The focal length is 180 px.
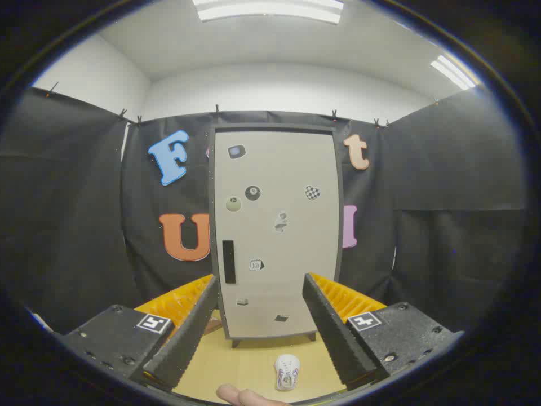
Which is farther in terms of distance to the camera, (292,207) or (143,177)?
(143,177)

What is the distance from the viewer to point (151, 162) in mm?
949

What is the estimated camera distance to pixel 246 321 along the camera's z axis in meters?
0.48

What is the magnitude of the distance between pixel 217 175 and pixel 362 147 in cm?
111.0

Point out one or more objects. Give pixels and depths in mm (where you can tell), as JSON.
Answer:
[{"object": "dark vertical handle", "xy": [229, 261], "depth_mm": 488}, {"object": "light wooden floor", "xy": [238, 361]}, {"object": "tall pale shoe cabinet", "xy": [276, 231], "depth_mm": 507}, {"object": "small white shoe", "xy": [287, 372]}]

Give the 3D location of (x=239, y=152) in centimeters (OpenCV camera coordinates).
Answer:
(-8.7, -16.6, 50.5)

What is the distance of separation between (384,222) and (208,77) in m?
1.91

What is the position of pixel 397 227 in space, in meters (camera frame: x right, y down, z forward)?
(0.854, 0.173, 1.014)

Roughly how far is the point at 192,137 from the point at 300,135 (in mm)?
773

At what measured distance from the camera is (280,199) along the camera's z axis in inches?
20.15

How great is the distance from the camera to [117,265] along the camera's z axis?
30.26 inches

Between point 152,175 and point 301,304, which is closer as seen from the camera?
point 301,304

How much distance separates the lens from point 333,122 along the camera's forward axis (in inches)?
45.92

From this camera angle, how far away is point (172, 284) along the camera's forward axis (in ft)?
2.88

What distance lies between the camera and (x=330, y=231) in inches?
20.63

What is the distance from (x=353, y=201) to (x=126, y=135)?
162.9 centimetres

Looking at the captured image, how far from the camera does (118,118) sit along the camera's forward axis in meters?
0.81
